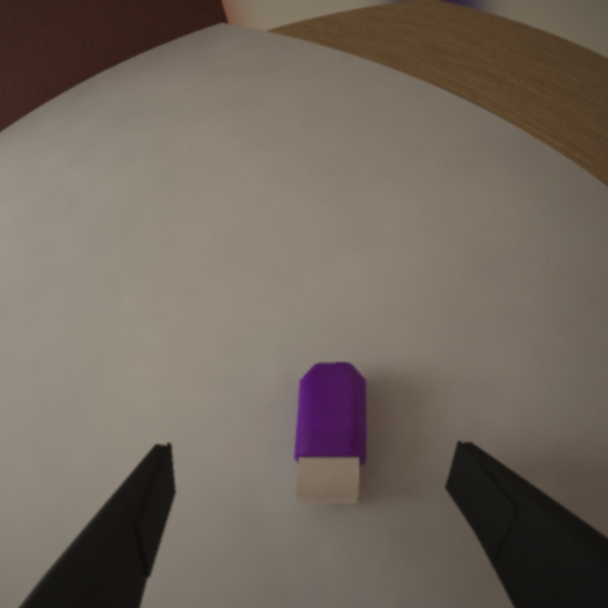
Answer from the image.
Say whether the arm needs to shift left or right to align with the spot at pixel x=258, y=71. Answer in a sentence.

Aligning the TCP with the spot at pixel x=258, y=71 requires a shift to the left.

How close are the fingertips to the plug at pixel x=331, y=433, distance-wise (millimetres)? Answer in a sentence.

The distance separating the plug at pixel x=331, y=433 from the fingertips is 14mm.

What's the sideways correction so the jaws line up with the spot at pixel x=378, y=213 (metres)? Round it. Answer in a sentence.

To line the gripper up with the spot at pixel x=378, y=213, it needs to move 0.04m to the right.

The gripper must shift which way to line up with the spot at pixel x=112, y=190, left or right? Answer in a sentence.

The spot at pixel x=112, y=190 lies to the gripper's left.

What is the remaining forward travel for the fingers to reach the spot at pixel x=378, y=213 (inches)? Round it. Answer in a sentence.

Moving straight along its axis, the tool tip reaches the level of the spot at pixel x=378, y=213 after 4in.

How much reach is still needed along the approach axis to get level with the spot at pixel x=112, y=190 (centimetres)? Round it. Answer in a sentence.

The approach-axis offset between the TCP and the spot at pixel x=112, y=190 is 19cm.

